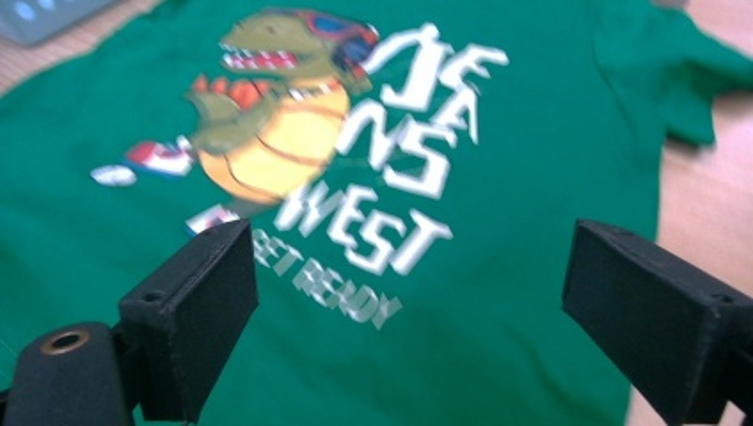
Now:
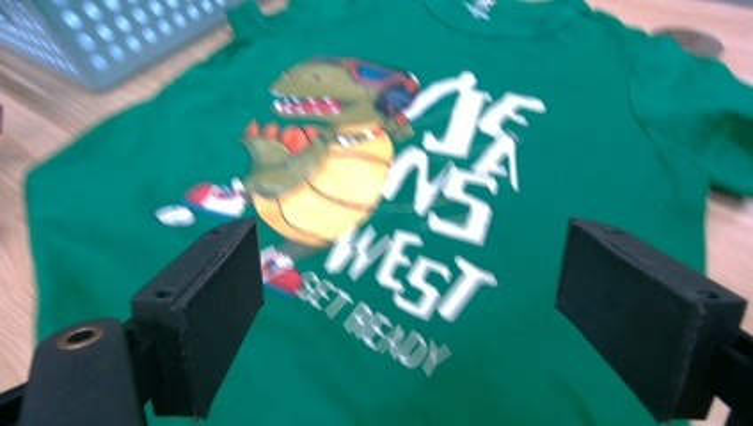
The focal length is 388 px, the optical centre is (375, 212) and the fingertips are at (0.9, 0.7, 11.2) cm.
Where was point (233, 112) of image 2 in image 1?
[179, 67]
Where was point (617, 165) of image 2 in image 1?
[577, 116]
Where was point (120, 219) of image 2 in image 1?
[52, 180]
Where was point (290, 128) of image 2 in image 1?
[240, 83]
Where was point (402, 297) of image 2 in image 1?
[354, 252]
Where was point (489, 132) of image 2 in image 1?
[449, 84]
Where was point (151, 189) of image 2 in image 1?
[88, 148]
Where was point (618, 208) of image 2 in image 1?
[577, 159]
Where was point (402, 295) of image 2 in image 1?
[354, 250]
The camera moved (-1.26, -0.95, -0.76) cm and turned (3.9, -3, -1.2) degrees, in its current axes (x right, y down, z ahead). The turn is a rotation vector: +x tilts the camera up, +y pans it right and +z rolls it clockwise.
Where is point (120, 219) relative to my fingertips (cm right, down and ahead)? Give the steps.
In image 1: (52, 180)
Lens distortion: small
Without the rotation = (52, 180) rotated by (-3.9, 3, 1.2) degrees = (87, 201)
Disparity in x = 87 − 120 = -33 px
Pixels from centre = 87 − 375 = -288 px
Depth = (focal length × move right − pixels from centre × move ahead) / disparity = (388 × (-1.26) − (-288) × (-0.76)) / (-33) = (-488.88 − 218.88) / (-33) = -707.76 / (-33) = 21.4 cm
Right of the camera ≈ -14.2 cm
Down from the camera ≈ 0.4 cm
Offset = (right, down, depth) − fingertips = (-14.2, 0.4, 21.4) − (0.9, 0.7, 11.2) = (-15.1, -0.3, 10.2) cm
If I closed now, would that point be between the fingertips? no
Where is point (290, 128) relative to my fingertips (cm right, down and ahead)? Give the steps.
In image 1: (240, 83)
Lens distortion: small
Without the rotation = (240, 83) rotated by (-3.9, 3, 1.2) degrees = (267, 111)
Disparity in x = 267 − 290 = -23 px
Pixels from centre = 267 − 375 = -108 px
Depth = (focal length × move right − pixels from centre × move ahead) / disparity = (388 × (-1.26) − (-108) × (-0.76)) / (-23) = (-488.88 − 82.08) / (-23) = -570.96 / (-23) = 24.8 cm
Right of the camera = (x − centre x) × depth / focal length = (290 − 375) × 24.8 / 388 = -5.4 cm
Down from the camera = (y − centre y) × depth / focal length = (128 − 212) × 24.8 / 388 = -5.4 cm
Offset = (right, down, depth) − fingertips = (-5.4, -5.4, 24.8) − (0.9, 0.7, 11.2) = (-6.3, -6.1, 13.6) cm
If I closed now, would that point be between the fingertips? no
